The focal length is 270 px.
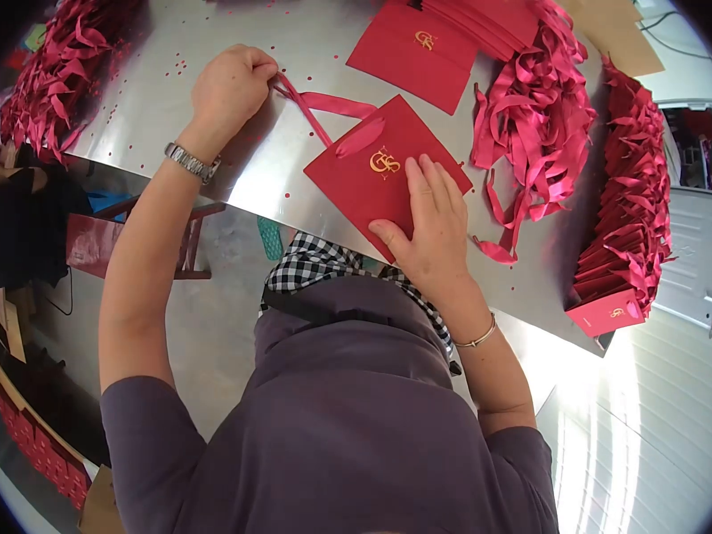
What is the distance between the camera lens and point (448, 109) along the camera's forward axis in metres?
0.275

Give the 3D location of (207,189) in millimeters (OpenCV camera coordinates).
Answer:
(-171, -91, 274)

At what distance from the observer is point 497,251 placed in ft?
1.020

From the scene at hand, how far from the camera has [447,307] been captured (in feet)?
0.866

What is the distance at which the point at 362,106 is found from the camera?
0.841 feet

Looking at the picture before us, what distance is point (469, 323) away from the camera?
264 mm

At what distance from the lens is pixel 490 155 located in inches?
11.23

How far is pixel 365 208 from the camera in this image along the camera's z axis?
285 millimetres

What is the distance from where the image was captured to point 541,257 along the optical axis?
347mm

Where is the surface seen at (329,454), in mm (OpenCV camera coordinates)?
(-20, 139, 168)

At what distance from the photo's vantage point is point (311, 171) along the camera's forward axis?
266 mm

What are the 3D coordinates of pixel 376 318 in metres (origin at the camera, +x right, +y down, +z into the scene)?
(0.027, 0.067, 0.354)
